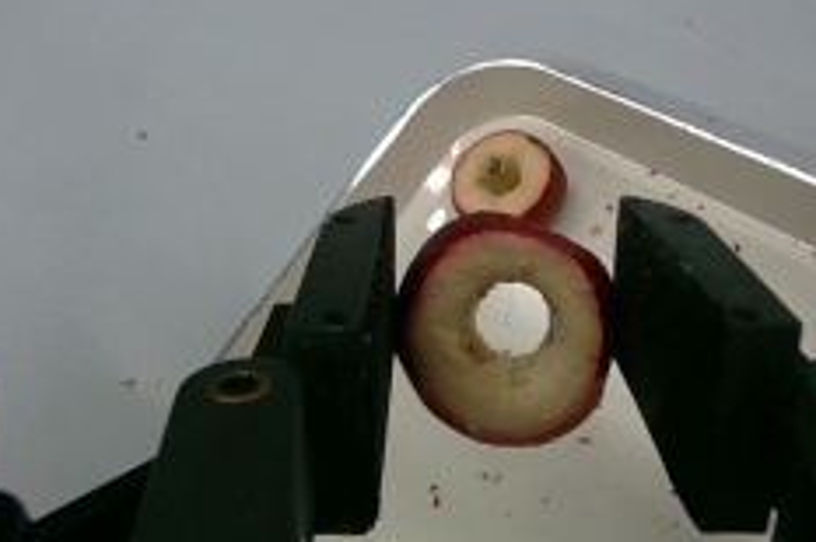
How far is the fruit slice at column 509, row 396 from me, looking through this camera in cm? Number only.
7.9
Tell me how wide the fruit slice at column 509, row 396 is. Answer in cm. Number only.
2.1
need distance the fruit slice at column 509, row 396 to the white tray at column 530, row 536
Answer in cm. Number only.
10.6
